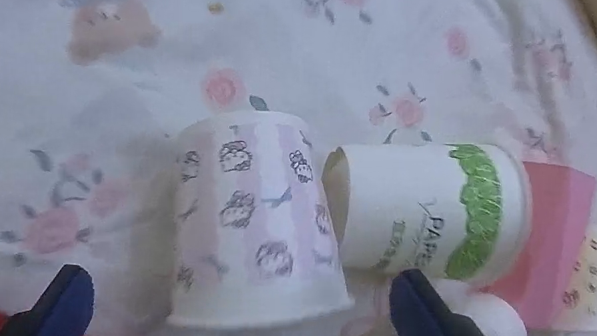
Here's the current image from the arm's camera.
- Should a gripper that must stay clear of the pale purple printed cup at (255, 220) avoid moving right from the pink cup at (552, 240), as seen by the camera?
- No.
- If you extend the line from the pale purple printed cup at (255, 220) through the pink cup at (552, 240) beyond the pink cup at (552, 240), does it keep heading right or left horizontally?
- Right.
